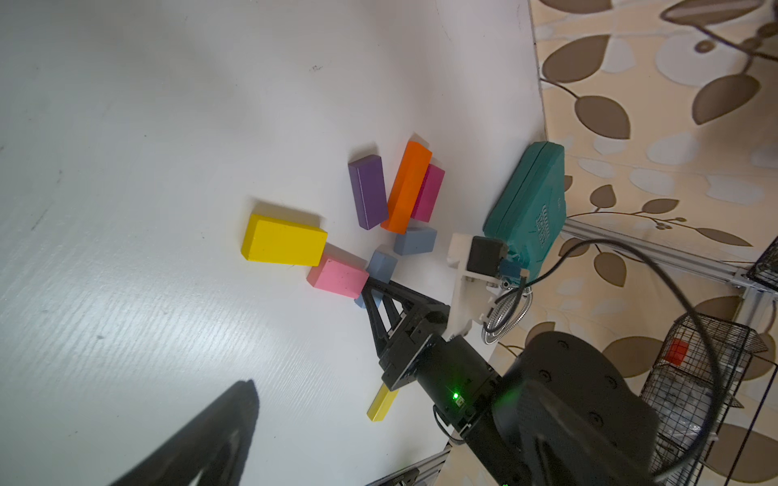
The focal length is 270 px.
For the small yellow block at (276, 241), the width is 31 mm.
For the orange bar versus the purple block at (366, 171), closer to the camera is the purple block.
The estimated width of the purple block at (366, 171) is 31 mm.
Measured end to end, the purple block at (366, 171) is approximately 61 mm.
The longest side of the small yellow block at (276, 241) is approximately 61 mm.
